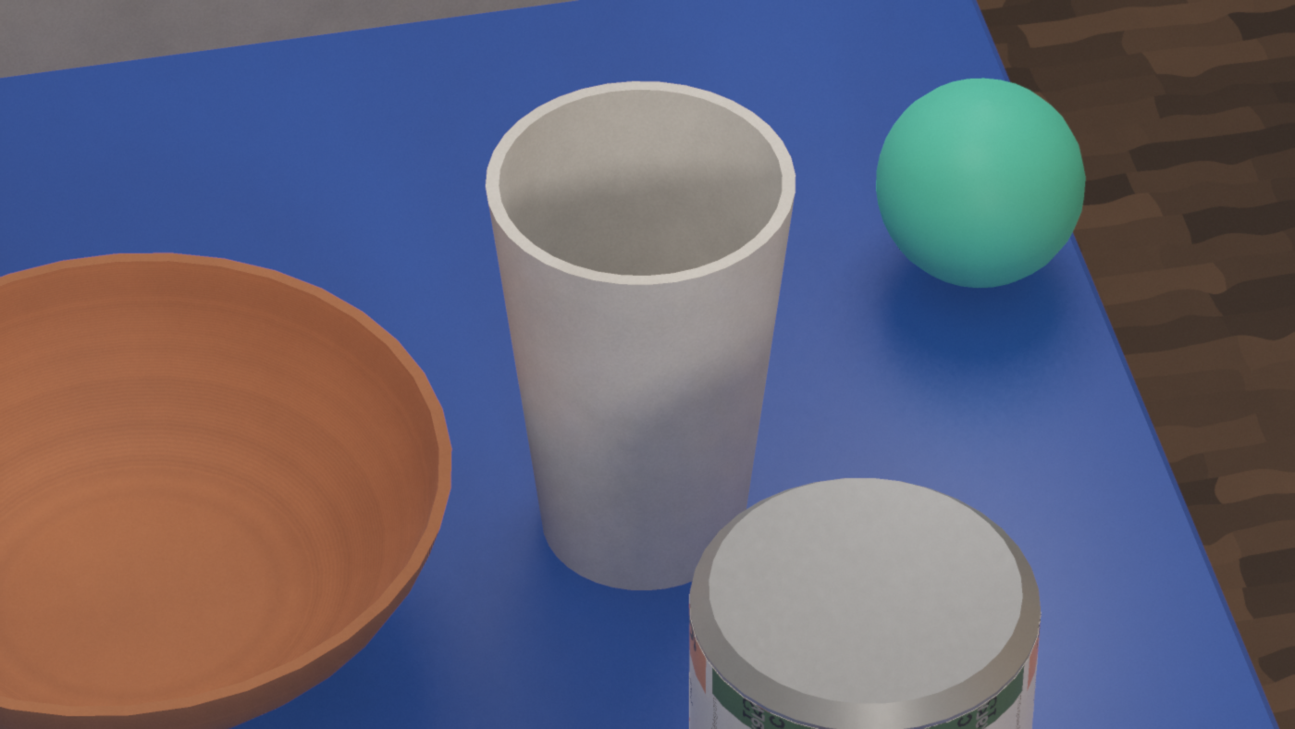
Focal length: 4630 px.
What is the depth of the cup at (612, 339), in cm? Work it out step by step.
Physical size ~ 6.2 cm
Endpoints: (515, 356), (776, 312)
Apparent size = sqrt((776 - 515)**2 + (356 - 312)**2) = 265 px
Depth = focal length * physical size / apparent size = 4630 * 6.2 / 265 = 108.3 cm
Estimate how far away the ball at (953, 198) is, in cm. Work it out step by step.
Physical size ~ 5.3 cm
Endpoints: (890, 237), (1069, 130)
Apparent size = sqrt((1069 - 890)**2 + (237 - 130)**2) = 209 px
Depth = focal length * physical size / apparent size = 4630 * 5.3 / 209 = 117.4 cm
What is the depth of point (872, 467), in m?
1.16
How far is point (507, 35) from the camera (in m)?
1.28
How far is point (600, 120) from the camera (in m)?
1.10
